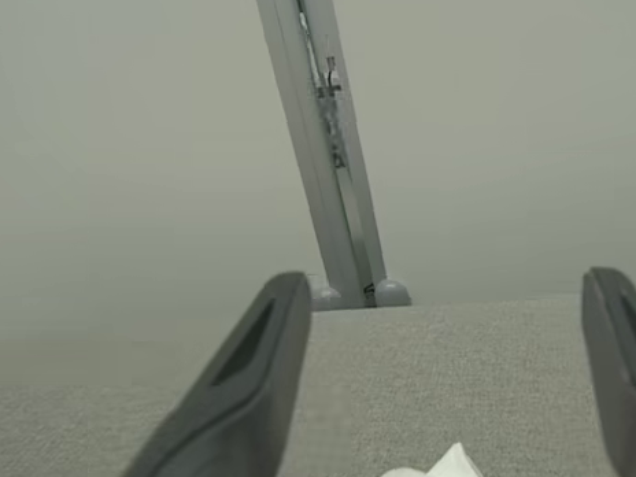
**Question:** I need to know if the surface at [410, 270] is closer than 60 in to the camera.
**Answer:** yes

**Question:** From where this photo was taken, how far away is the surface at [132, 431]? Tell me briefly.
**Answer:** Around 15.6 in.

**Question:** How far from the camera would you say the surface at [378, 113] is? Tell me briefly.
**Answer:** 27.8 in from the camera.

**Question:** Guess how far the surface at [278, 43] is from the lens. Tell me briefly.
**Answer:** I'd estimate 27.7 in.

**Question:** What's the depth of the surface at [163, 73] in this frame? Tell me briefly.
**Answer:** Its depth is about 29.6 in.

